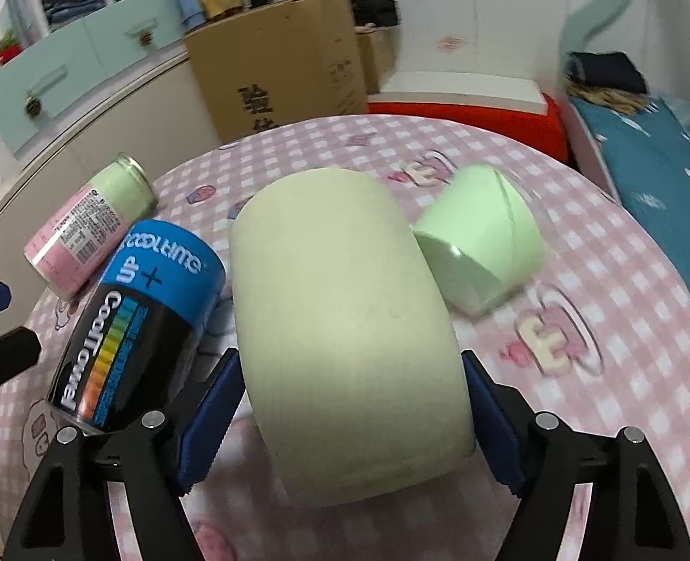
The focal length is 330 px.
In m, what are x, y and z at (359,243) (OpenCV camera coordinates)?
(0.004, -0.011, 0.098)

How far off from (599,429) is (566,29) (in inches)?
59.41

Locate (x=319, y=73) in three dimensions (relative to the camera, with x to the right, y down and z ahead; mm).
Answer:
(-69, -545, 755)

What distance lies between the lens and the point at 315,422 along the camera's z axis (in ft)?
0.264

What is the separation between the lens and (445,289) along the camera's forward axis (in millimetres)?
146

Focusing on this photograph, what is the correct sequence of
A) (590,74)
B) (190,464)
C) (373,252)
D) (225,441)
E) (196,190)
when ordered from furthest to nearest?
(590,74), (196,190), (225,441), (373,252), (190,464)

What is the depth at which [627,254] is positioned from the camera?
15.5 centimetres

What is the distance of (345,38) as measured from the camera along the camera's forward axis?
2.707 ft

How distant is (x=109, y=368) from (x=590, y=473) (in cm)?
16.4

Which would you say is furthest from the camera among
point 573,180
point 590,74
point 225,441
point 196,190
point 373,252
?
point 590,74

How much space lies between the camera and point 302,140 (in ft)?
1.007

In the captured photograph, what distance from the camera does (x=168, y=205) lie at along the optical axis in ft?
0.936

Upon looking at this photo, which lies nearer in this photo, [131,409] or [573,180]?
[131,409]

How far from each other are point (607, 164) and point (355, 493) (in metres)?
0.977

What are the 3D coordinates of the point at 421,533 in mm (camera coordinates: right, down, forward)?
(30, 100, 100)

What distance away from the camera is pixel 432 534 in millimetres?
99

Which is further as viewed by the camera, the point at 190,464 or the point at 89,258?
the point at 89,258

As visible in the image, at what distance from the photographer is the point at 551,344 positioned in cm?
13.7

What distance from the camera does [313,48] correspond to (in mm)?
705

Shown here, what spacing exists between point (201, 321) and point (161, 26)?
117.9cm

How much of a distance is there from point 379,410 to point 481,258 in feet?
0.246

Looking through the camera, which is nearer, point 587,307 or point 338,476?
point 338,476

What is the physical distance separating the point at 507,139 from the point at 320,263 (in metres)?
0.249
